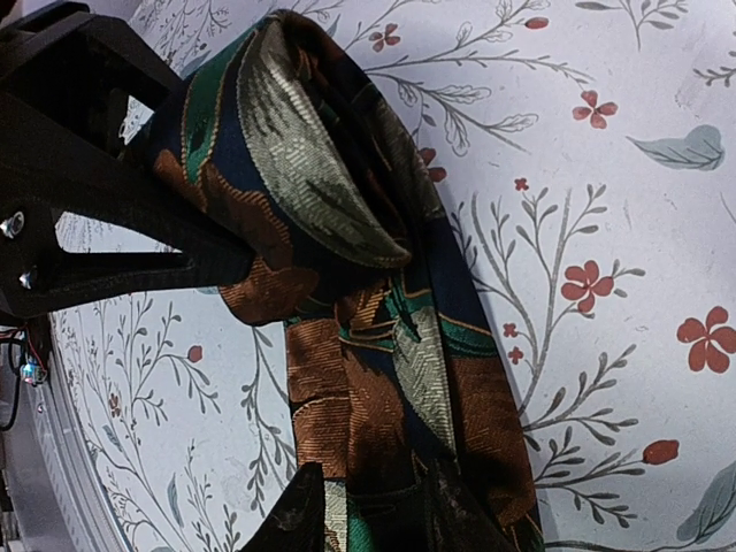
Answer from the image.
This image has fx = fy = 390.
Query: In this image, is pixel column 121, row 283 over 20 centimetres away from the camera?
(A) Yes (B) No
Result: B
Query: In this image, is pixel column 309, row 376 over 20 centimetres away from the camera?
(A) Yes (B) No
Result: B
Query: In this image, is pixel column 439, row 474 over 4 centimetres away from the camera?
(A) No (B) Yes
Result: B
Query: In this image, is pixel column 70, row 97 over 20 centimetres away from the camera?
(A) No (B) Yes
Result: A
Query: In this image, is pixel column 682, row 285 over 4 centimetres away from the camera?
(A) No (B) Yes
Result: B
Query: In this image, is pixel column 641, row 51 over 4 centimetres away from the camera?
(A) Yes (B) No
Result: A
